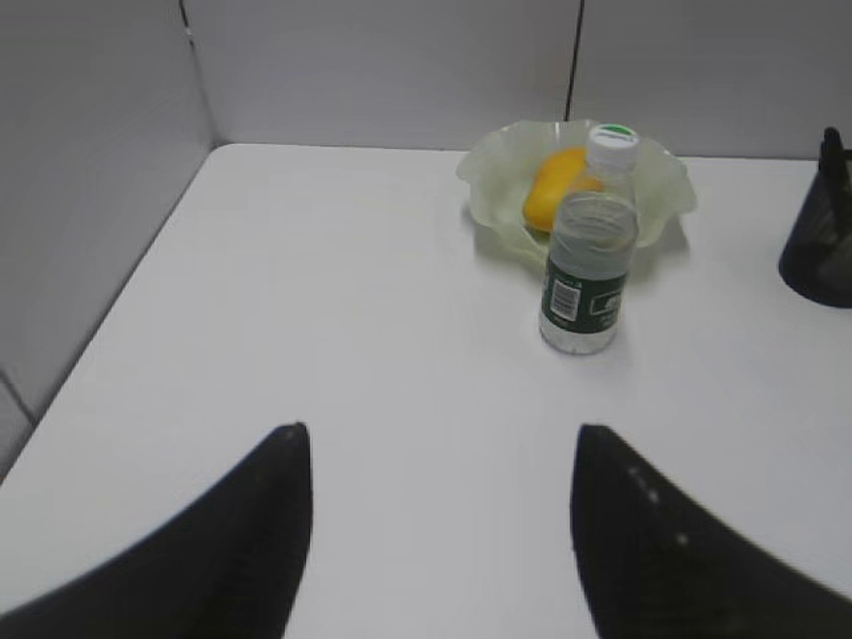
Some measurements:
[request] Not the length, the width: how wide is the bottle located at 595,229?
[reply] 5.6 cm.
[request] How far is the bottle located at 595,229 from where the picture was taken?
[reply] 43.3 cm.
